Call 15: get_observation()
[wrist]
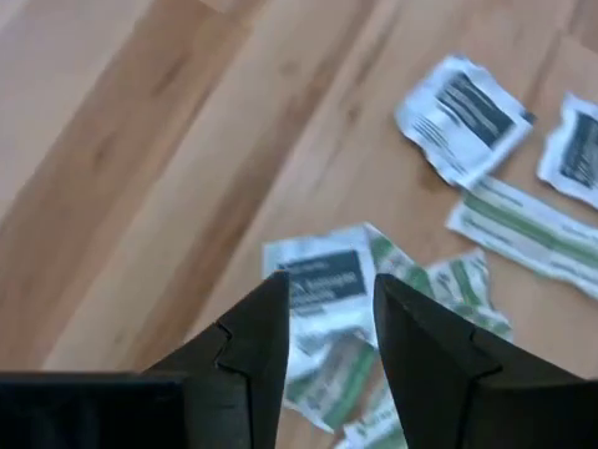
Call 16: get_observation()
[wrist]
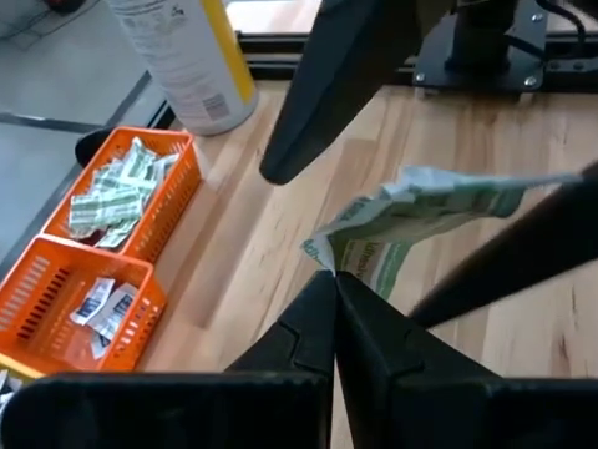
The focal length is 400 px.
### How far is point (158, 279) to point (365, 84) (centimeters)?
36.2

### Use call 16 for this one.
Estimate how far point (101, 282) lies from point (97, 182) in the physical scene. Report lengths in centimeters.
10.5

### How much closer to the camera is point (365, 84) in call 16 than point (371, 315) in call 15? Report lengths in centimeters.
7.6

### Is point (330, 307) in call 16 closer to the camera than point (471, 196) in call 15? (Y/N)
Y

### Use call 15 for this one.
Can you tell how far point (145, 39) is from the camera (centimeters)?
17.8

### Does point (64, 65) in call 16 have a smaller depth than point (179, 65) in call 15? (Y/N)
N

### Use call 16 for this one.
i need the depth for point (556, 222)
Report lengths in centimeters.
7.2

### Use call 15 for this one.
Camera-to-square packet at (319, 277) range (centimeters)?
17.4

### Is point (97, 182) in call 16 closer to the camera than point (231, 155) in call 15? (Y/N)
N

